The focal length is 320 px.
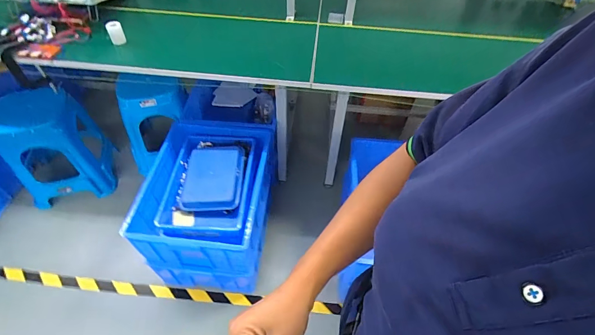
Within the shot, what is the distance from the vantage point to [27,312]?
4.205 feet

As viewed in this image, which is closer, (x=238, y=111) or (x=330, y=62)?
(x=330, y=62)

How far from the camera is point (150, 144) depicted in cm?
214.9

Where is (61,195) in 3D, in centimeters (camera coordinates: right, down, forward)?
(-114.8, 13.8, 157.2)

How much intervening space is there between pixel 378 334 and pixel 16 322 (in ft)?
5.288

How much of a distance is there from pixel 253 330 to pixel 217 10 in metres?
1.610

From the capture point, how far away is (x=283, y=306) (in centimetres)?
35.1

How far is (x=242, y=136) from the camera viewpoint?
4.341 ft

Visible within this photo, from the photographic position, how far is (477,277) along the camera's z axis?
0.625 ft

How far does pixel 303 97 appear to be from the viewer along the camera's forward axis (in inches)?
66.83

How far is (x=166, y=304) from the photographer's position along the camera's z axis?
1.312m

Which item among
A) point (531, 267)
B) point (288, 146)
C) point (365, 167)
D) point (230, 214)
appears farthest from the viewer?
point (288, 146)

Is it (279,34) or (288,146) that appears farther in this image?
(288,146)

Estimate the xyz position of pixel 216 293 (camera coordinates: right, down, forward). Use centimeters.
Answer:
(-33.5, 52.1, 134.3)

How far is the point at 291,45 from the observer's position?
1340mm

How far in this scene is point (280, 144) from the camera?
1.538 metres

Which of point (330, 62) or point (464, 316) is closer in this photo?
point (464, 316)

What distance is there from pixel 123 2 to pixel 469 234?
59.58 inches

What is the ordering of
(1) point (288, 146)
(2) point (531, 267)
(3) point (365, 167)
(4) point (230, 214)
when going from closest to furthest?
1. (2) point (531, 267)
2. (4) point (230, 214)
3. (3) point (365, 167)
4. (1) point (288, 146)

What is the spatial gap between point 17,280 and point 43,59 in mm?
939

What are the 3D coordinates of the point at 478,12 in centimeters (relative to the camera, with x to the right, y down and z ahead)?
(90.5, -77.9, 162.1)

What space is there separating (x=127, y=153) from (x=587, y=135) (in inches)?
78.75

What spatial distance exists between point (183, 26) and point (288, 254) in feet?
3.592
